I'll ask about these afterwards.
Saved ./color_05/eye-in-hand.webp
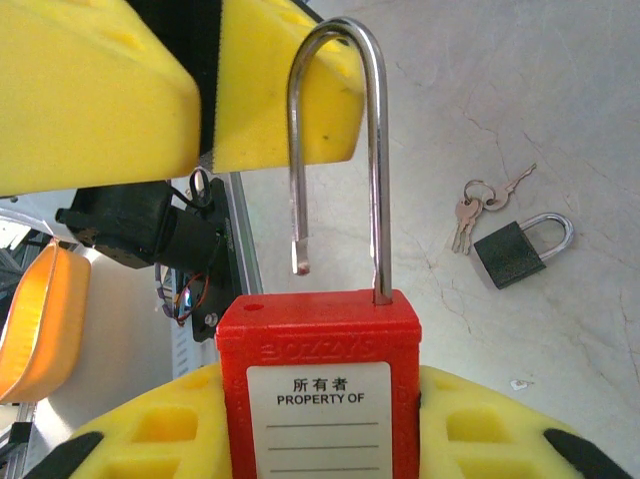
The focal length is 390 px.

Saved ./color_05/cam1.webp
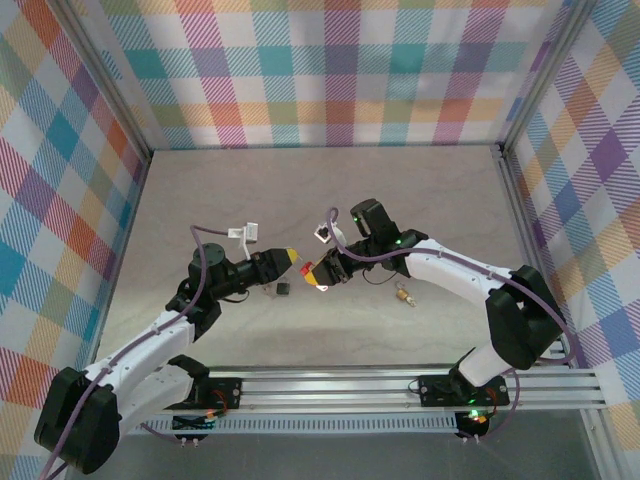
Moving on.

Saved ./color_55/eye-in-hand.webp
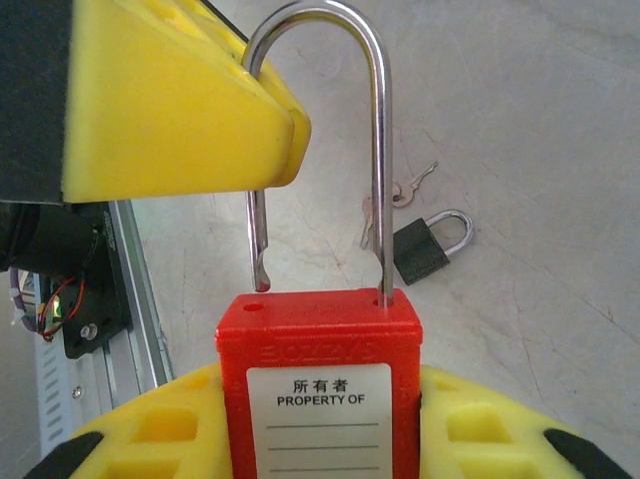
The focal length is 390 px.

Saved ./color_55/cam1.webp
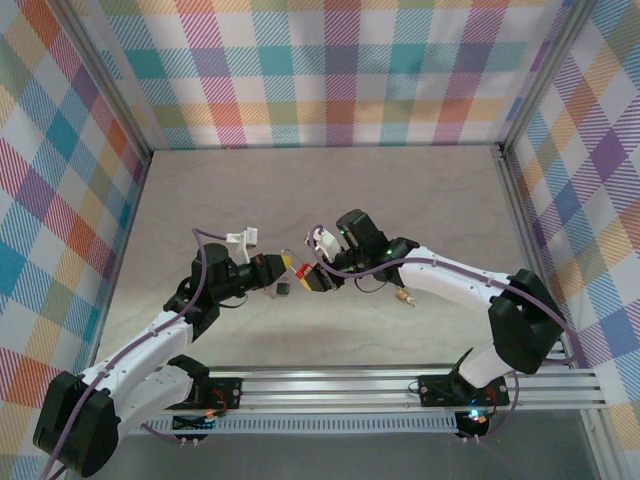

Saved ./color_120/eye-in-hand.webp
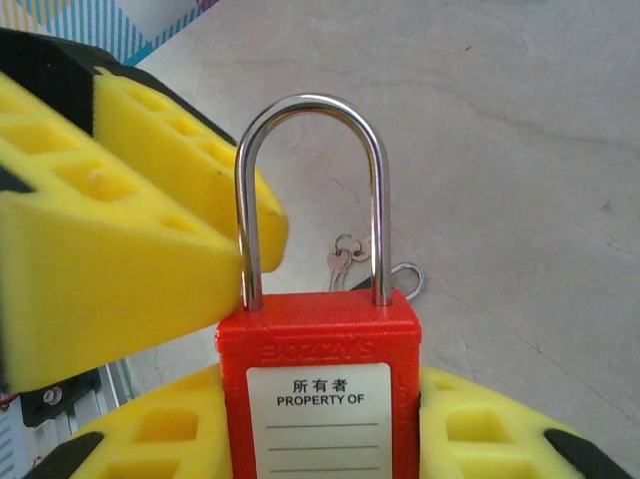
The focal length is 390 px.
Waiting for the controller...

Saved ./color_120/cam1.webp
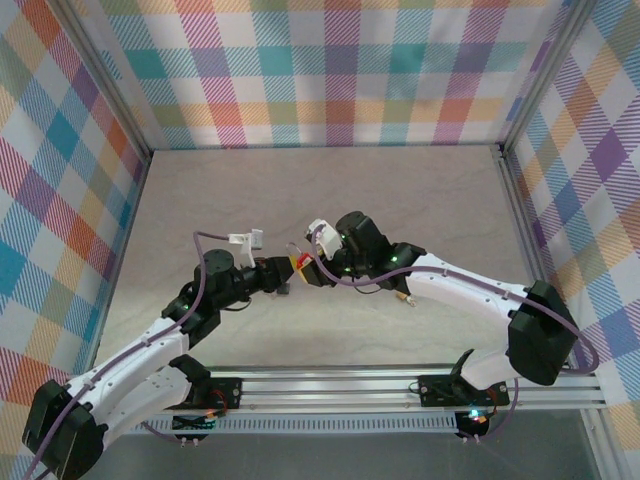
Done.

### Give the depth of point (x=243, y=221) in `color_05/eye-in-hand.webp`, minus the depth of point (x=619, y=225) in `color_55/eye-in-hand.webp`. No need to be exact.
9 inches

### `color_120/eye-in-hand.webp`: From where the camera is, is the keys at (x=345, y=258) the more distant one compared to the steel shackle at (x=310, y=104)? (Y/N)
Y

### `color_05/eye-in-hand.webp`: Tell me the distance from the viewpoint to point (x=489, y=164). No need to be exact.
10 inches

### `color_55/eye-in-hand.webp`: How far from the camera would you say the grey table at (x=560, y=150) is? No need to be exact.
9 inches

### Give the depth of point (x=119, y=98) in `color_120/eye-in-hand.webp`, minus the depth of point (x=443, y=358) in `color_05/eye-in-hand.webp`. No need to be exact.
-6 inches

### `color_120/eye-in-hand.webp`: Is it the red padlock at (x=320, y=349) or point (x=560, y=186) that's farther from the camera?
point (x=560, y=186)

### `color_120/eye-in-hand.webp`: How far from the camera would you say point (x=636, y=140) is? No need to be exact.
10 inches

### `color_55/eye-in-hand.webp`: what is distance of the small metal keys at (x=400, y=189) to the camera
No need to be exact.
10 inches

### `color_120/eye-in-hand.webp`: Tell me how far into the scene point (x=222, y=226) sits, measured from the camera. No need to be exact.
4 inches

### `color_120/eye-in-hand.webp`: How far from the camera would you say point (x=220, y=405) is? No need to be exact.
3 inches

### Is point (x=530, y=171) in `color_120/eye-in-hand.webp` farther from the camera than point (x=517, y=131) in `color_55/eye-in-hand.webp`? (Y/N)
Y

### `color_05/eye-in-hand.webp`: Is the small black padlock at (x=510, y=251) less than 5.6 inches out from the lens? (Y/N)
N

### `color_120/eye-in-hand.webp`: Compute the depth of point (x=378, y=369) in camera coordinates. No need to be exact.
3 inches

